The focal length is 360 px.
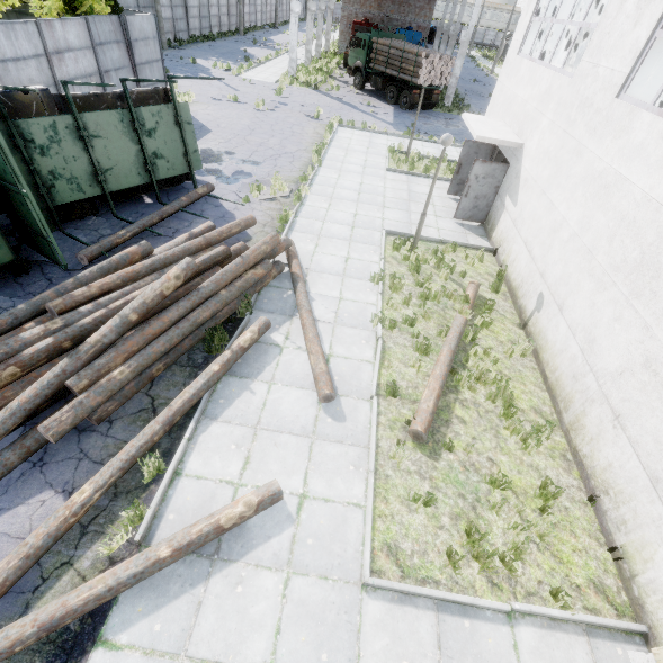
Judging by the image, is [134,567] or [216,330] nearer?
[134,567]

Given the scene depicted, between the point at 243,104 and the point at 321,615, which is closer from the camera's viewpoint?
the point at 321,615

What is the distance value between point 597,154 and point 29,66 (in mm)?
17430

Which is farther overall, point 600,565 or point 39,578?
point 600,565

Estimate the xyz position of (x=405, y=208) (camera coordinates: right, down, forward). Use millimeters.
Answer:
(2861, -4733, 13691)

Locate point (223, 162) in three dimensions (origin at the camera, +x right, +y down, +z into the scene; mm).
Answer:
(-4459, -6994, 14796)

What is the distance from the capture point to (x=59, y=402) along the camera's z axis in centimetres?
629

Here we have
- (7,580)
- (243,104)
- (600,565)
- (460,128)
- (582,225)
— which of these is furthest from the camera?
(460,128)

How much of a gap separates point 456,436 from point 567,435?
87.9 inches

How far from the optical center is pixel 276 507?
548 cm

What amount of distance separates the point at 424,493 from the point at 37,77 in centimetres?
1785

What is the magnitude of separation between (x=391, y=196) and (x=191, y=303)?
1009cm

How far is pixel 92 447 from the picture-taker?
5809 mm

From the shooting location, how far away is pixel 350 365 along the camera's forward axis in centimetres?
766

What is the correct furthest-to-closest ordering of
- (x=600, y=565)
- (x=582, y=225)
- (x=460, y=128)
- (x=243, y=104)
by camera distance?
(x=460, y=128) → (x=243, y=104) → (x=582, y=225) → (x=600, y=565)

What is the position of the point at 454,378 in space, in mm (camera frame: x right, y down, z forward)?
(2563, 977, 7498)

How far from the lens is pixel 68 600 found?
423cm

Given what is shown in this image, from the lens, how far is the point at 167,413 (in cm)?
597

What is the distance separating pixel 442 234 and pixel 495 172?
105 inches

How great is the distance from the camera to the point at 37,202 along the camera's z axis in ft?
30.5

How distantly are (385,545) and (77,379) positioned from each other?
17.6 ft

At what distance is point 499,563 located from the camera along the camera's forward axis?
527cm

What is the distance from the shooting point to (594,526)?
5.81 meters
